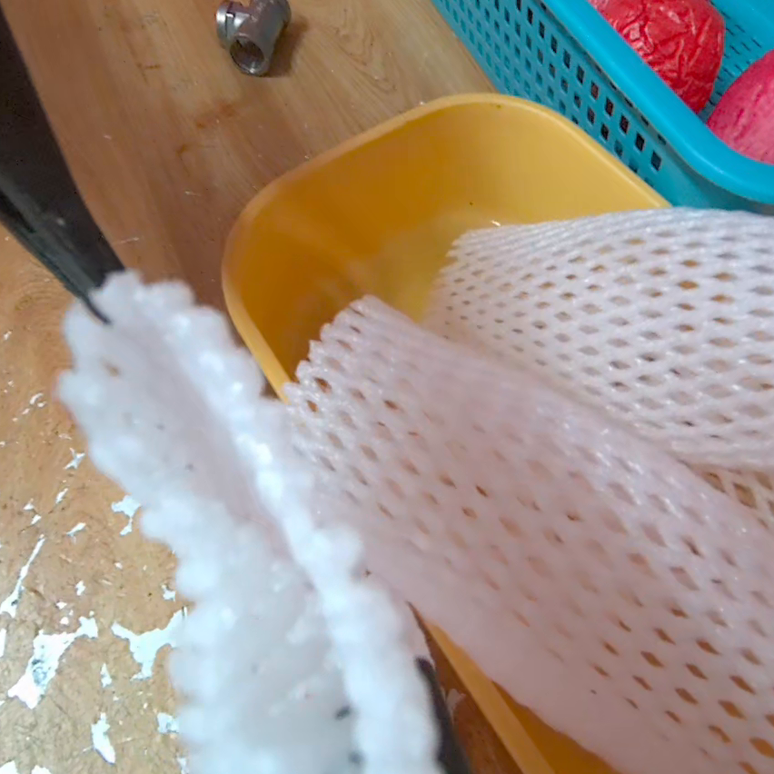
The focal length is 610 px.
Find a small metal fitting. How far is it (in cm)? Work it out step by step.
Location: (254, 28)
Edge pixels: (216, 14), (280, 39)
Size in pixels = √((280 − 216)² + (39 − 14)²) = 69 px
Real size ≈ 3.7 cm
Depth = focal length × real size / size in pixels = 610 × 3.7 / 69 = 32.7 cm
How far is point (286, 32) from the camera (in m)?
0.347
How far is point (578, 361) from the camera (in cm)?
20.7
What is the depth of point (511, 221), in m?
0.281
